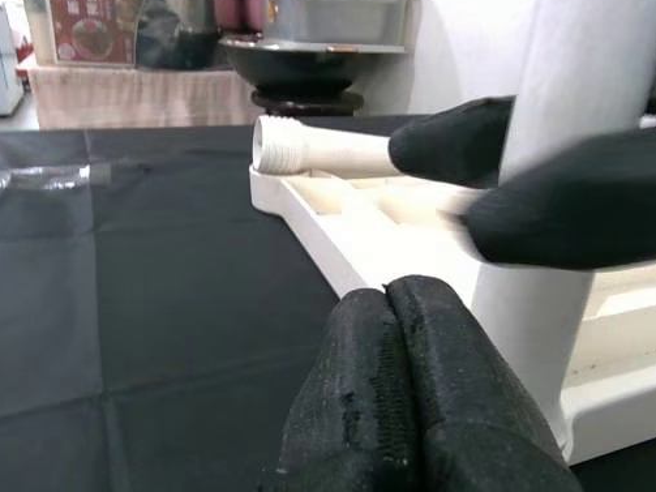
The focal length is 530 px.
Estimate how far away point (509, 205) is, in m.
0.10
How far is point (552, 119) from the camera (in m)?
0.13
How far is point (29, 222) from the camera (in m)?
0.39
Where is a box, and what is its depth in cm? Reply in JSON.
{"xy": [342, 9], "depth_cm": 94.9}
